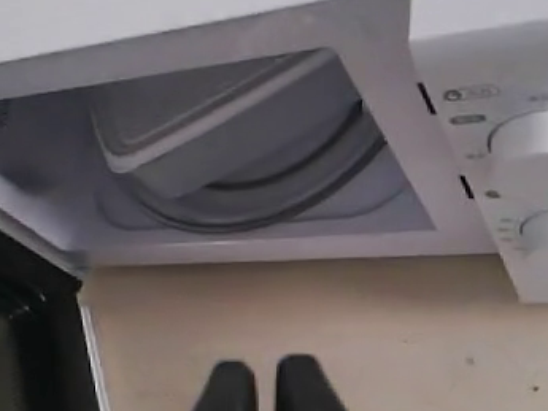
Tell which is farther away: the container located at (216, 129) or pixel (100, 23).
The container located at (216, 129)
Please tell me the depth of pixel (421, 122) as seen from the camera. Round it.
Around 36 centimetres
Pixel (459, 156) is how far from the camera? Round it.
Around 32 centimetres
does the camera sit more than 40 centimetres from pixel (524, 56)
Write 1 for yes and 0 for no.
0
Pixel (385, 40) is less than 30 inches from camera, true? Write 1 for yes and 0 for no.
1
